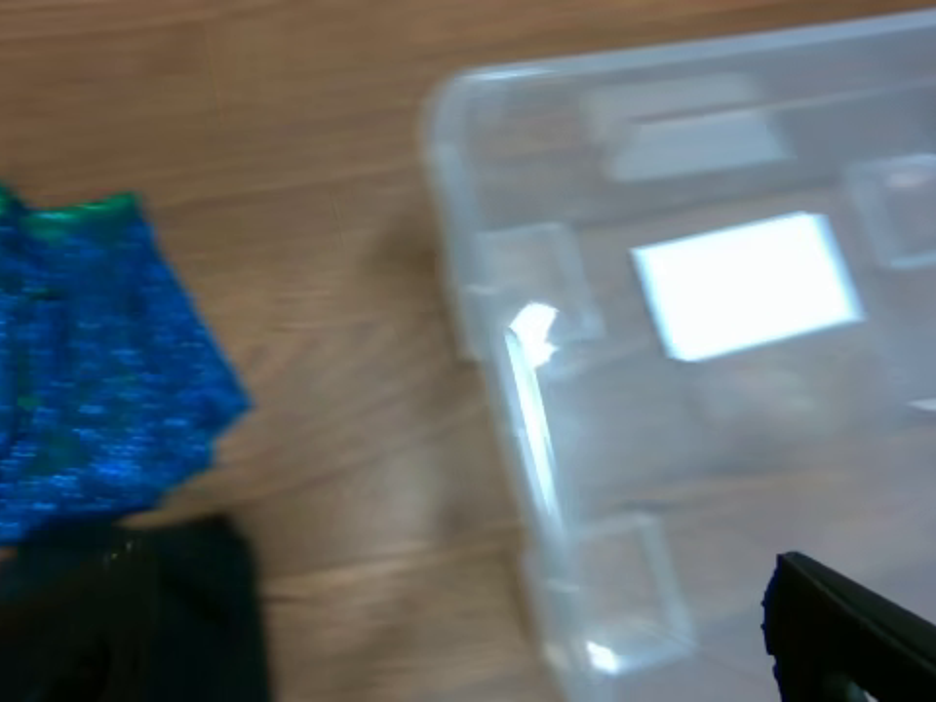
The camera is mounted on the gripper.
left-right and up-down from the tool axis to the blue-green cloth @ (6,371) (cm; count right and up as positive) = [-22.8, -7.5]
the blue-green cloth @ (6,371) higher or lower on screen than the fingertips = higher
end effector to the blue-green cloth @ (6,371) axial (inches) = 8.2
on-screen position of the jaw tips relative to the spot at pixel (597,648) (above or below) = above
